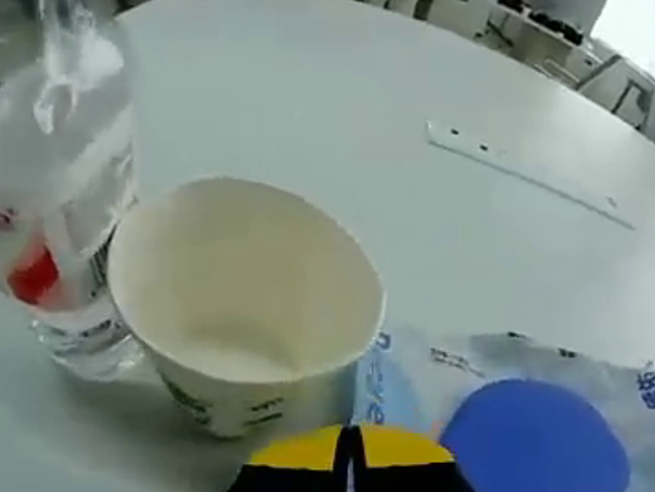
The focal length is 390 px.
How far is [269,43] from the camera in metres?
0.435

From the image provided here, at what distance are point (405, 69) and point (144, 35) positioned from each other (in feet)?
1.127

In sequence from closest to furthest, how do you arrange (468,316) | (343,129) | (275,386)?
(275,386) < (468,316) < (343,129)

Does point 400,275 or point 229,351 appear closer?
point 229,351

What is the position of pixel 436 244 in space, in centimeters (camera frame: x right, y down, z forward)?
(7.1, -0.1, 24.7)

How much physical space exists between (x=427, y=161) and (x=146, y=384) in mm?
271

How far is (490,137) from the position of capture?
391mm

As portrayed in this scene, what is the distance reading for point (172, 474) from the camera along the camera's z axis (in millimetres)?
123

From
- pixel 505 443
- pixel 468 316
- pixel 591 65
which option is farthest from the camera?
pixel 591 65

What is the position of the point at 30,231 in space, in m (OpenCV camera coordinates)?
(-0.068, -0.004, 0.070)

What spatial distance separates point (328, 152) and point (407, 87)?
0.201 m

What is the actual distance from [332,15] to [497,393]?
649mm

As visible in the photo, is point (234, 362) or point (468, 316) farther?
point (468, 316)

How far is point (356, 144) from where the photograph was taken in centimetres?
30.7

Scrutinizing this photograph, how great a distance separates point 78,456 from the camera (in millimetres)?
115

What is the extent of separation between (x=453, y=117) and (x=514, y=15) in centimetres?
298.9

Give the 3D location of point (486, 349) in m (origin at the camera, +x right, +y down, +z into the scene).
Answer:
(0.082, 0.053, 0.184)

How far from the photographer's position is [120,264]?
3.69 inches

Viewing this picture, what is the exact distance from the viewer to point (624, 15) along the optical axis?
256.4 cm

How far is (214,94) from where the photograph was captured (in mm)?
315

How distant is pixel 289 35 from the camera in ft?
1.539

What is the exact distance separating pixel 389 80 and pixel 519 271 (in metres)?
0.286

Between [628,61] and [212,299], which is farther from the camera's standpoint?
[628,61]
